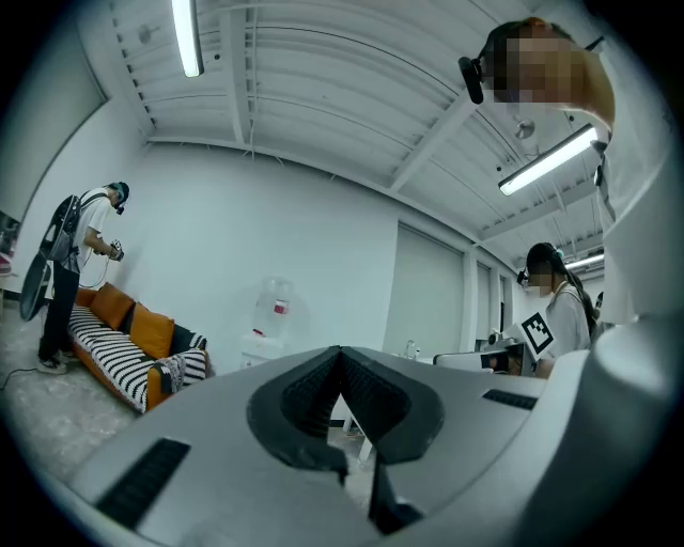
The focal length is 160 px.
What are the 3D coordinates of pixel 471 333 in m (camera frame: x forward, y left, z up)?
(2.037, -2.075, -1.048)

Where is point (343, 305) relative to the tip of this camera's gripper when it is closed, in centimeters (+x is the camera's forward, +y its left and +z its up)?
(149.2, -1.9, -32.2)

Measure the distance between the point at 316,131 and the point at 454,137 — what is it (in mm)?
1525

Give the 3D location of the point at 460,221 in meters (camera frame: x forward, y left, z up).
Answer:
(2.236, -1.950, 0.759)

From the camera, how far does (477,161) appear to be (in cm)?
133.2

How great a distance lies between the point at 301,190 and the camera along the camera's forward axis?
183.2 cm

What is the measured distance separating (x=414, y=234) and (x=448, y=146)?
1306 millimetres

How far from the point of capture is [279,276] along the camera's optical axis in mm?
1511

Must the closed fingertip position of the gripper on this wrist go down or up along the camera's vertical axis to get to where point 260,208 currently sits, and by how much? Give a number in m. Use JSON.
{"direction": "up", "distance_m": 0.715}

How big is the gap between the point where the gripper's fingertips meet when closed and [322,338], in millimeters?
1494

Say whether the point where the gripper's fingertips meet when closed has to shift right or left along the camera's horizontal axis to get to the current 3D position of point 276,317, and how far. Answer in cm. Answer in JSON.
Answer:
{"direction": "left", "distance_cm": 49.8}

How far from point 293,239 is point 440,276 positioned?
7.237ft

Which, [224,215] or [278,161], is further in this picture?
[278,161]

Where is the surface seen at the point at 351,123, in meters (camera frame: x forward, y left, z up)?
(1.385, -0.110, 1.555)

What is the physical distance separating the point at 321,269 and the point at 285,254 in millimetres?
390

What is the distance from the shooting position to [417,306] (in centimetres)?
201.6

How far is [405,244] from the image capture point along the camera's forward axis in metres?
2.23

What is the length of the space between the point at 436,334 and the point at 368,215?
191.0cm

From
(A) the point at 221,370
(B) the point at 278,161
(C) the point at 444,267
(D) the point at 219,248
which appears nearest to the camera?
(A) the point at 221,370

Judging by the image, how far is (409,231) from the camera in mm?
2334

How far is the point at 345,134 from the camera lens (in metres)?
1.51

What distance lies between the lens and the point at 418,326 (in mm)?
1939

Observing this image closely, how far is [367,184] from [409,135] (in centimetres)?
77.9

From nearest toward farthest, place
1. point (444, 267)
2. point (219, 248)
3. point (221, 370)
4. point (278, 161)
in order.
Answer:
1. point (221, 370)
2. point (219, 248)
3. point (278, 161)
4. point (444, 267)

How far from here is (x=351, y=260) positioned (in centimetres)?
175.6

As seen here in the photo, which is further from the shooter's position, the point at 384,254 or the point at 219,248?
the point at 384,254
